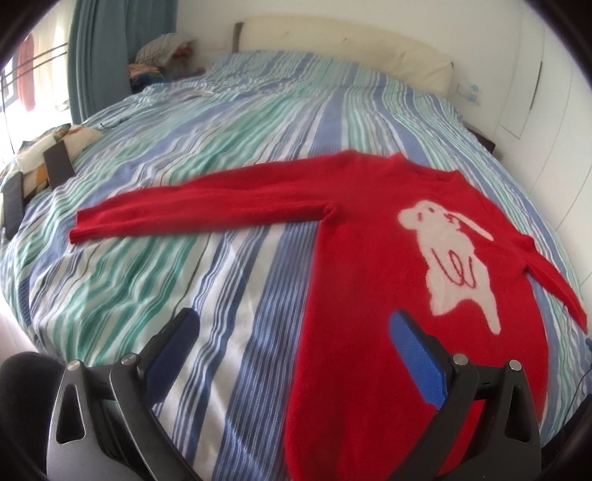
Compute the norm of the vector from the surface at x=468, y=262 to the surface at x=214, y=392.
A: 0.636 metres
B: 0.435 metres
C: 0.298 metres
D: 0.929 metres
C

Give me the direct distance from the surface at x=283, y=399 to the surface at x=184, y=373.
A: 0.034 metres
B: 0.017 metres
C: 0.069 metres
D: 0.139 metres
C

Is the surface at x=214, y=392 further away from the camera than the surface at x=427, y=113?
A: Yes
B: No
B

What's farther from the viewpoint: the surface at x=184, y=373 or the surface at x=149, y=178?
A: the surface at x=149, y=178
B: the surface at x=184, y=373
A

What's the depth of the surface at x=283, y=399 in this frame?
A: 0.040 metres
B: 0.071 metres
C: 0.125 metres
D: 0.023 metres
C

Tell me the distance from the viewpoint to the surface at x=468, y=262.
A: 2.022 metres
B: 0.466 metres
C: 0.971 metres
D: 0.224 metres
D

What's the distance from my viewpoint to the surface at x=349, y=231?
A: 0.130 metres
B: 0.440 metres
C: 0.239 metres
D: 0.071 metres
C

